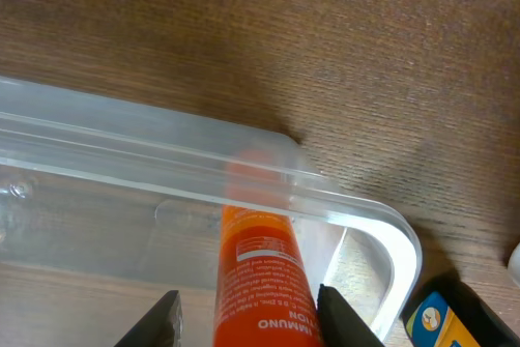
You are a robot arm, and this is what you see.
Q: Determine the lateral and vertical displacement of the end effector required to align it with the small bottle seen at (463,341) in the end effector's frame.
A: Right 12.3 cm; down 8.0 cm.
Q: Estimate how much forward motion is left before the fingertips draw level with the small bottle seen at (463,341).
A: 5.8 cm.
